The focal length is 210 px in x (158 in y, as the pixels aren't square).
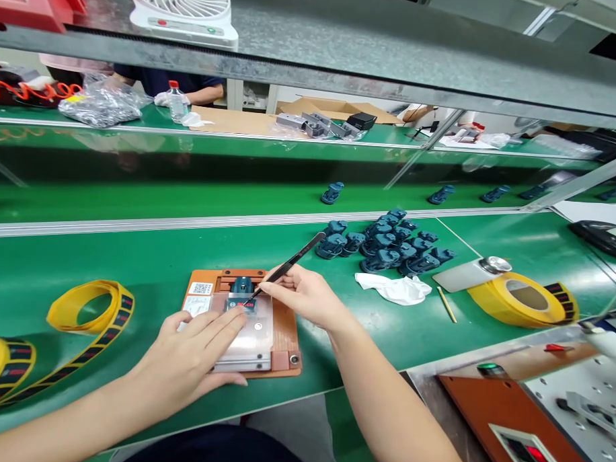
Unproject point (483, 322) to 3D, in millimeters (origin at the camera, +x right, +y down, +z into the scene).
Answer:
(346, 243, 493)

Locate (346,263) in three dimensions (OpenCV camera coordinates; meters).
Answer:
(0.083, 0.096, 0.506)

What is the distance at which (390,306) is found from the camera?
1.481ft

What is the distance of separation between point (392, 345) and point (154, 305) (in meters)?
0.42

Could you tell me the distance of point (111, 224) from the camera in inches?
17.37

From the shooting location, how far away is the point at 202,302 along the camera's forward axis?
0.34 meters

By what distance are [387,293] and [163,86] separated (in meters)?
1.38

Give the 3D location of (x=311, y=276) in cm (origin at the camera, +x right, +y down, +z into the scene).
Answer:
(0.3, 8.0, 28.9)

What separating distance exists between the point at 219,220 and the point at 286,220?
179 mm

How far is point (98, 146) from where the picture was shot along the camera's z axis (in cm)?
129.5

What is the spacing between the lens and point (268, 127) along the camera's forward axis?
95.6 cm

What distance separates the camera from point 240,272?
14.09 inches

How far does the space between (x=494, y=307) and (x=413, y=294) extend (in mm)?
178

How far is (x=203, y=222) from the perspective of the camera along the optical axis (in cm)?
50.9

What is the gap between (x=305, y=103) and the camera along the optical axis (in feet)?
5.24

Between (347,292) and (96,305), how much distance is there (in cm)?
43.9

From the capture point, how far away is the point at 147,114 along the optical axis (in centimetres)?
94.4
